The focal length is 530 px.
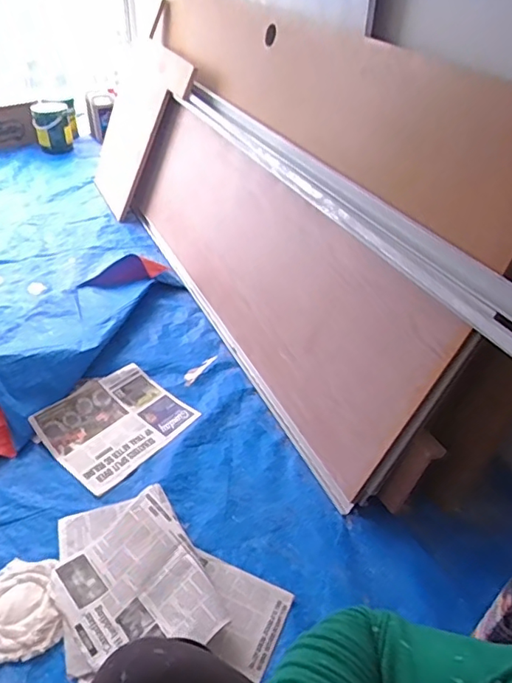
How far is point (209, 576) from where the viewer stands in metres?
0.987

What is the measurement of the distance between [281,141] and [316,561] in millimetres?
1051

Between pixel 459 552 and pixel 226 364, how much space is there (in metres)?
0.736

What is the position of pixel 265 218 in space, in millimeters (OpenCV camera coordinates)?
(27, -335, 1437)

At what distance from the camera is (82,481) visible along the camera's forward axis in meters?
1.153

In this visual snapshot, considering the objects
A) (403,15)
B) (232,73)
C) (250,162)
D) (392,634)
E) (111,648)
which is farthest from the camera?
(232,73)

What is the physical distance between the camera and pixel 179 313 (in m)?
1.642

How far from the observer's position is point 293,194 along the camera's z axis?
4.269 feet

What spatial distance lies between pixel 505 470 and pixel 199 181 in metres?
1.257

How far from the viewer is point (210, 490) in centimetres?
114.2

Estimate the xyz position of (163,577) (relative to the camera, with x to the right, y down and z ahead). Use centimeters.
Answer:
(-16.7, 42.6, 95.1)

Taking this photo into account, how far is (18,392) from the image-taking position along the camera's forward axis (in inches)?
49.61

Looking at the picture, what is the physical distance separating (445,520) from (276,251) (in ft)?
2.489

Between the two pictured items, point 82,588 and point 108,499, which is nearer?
point 82,588

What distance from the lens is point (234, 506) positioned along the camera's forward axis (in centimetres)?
111.7

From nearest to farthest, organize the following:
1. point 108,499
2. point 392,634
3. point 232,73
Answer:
1. point 392,634
2. point 108,499
3. point 232,73

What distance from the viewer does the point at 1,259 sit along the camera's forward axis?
1.856 m

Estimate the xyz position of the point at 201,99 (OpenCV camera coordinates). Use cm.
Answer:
(-18.5, -81.6, 177.4)

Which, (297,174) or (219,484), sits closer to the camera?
(219,484)

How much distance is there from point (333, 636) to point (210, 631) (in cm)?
59.7

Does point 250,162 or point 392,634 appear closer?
point 392,634

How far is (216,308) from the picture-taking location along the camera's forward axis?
1.610m

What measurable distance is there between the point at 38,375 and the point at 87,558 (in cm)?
48.9
